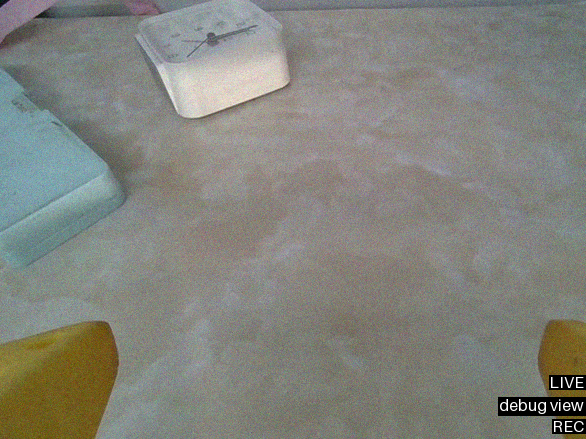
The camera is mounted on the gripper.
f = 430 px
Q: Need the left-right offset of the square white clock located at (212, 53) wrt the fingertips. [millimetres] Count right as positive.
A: -75
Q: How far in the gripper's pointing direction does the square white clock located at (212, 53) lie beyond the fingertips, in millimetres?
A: 224
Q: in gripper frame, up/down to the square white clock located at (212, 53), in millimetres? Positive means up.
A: 24
